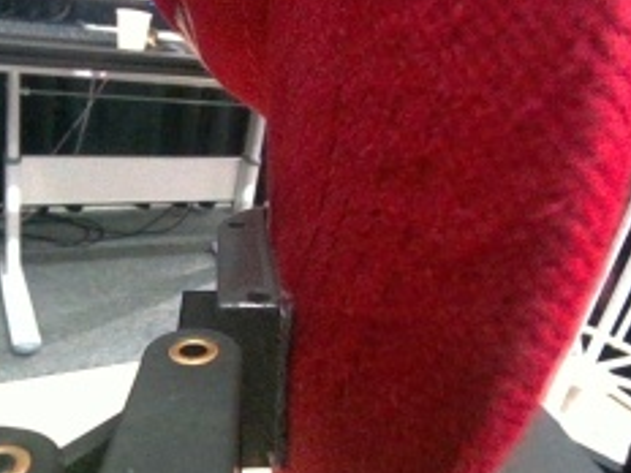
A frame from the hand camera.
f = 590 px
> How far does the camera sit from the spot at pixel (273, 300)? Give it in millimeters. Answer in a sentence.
It's about 82 millimeters away.
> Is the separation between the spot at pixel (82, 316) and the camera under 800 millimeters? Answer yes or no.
No
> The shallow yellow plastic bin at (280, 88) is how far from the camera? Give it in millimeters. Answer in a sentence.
I'd need a view that shows the shallow yellow plastic bin, and this one doesn't.
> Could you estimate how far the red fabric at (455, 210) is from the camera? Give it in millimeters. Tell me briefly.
57 millimeters.
